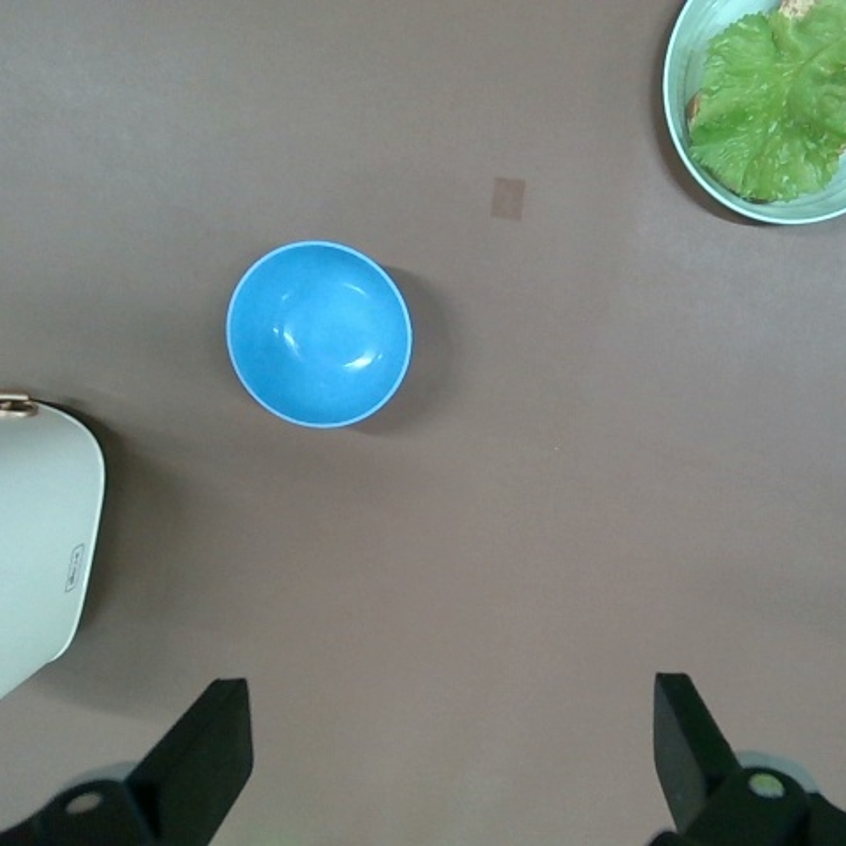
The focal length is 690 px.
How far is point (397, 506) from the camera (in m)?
0.579
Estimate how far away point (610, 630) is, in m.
0.599
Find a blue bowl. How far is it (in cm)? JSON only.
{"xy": [319, 325], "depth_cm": 54.1}
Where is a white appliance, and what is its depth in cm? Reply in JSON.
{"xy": [18, 471], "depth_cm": 47.2}
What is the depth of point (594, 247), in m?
0.535
